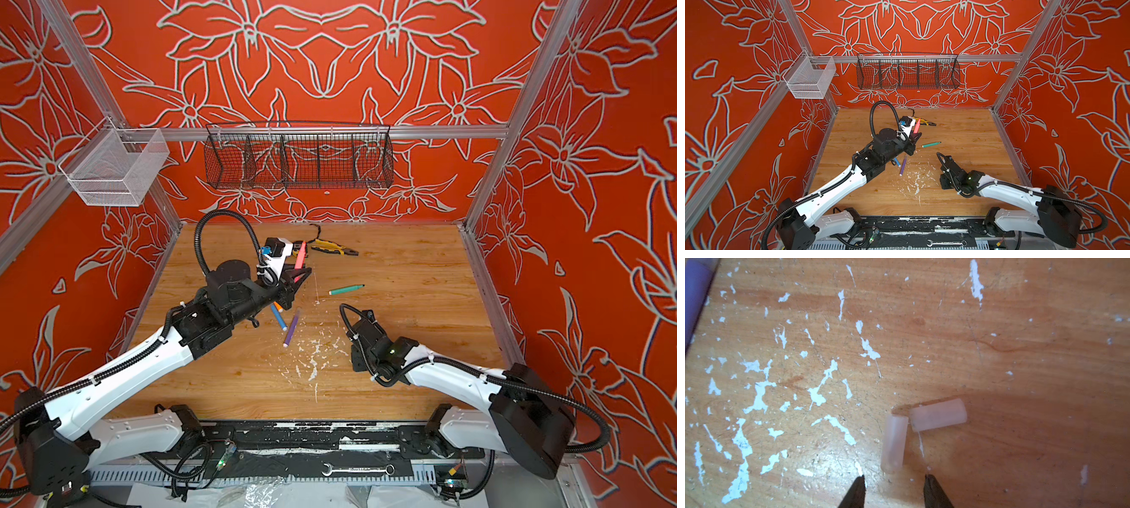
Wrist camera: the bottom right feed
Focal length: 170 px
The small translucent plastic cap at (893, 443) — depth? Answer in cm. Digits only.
12.4
